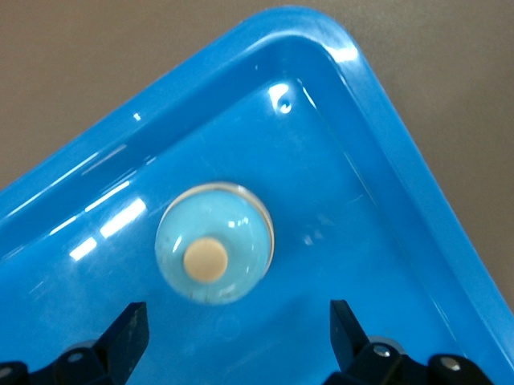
1. how far left-right is the beige button relative to the hand
13 millimetres left
2. What vertical correction in the tool frame aligns the tool tip with the beige button?
33 millimetres up
